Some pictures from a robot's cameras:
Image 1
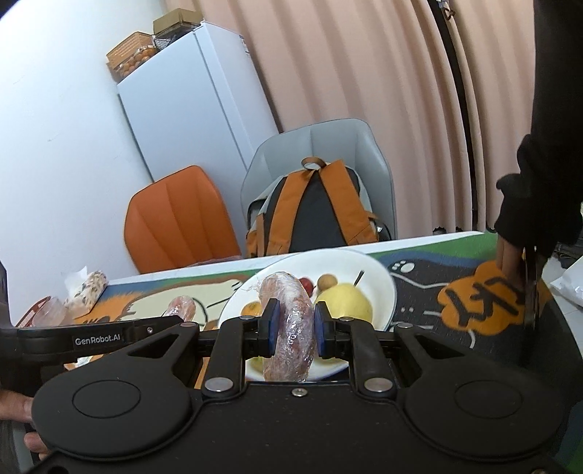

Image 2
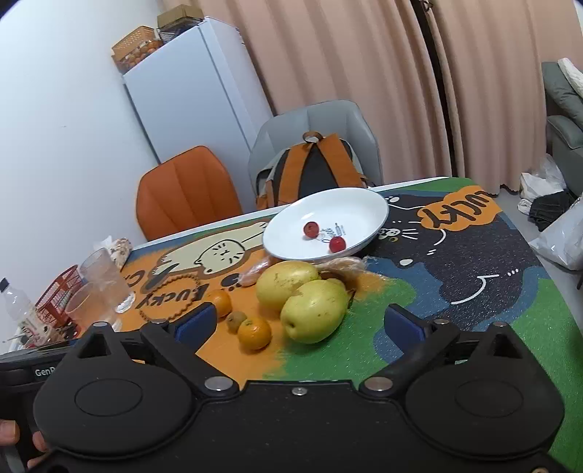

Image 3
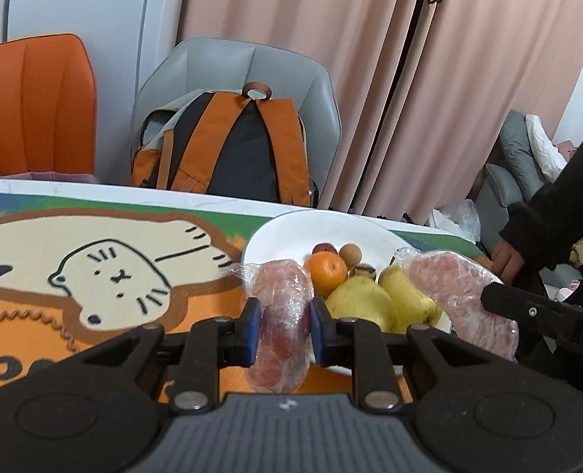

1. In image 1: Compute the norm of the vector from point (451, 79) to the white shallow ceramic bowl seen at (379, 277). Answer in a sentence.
A string stretched from point (451, 79) to the white shallow ceramic bowl seen at (379, 277) would measure 127.1 centimetres.
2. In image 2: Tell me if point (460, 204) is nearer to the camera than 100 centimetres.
yep
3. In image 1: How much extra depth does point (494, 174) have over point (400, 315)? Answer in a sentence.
The offset in depth of point (494, 174) relative to point (400, 315) is 91.5 centimetres.
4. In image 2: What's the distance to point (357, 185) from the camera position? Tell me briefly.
The distance between the lens and point (357, 185) is 75.8 centimetres.
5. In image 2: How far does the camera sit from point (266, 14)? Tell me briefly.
Looking through the camera, point (266, 14) is about 113.9 centimetres away.
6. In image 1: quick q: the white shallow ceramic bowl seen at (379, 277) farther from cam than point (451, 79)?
nope
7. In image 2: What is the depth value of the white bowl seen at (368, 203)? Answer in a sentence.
The white bowl seen at (368, 203) lies at roughly 44.7 centimetres from the camera.
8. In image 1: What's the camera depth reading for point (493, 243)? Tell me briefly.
The camera sees point (493, 243) at a depth of 31.7 centimetres.
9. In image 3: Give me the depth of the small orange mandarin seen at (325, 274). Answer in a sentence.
The photo places the small orange mandarin seen at (325, 274) at a depth of 28.8 centimetres.
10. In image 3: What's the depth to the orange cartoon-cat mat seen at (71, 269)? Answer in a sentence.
The scene depth at the orange cartoon-cat mat seen at (71, 269) is 26.0 centimetres.
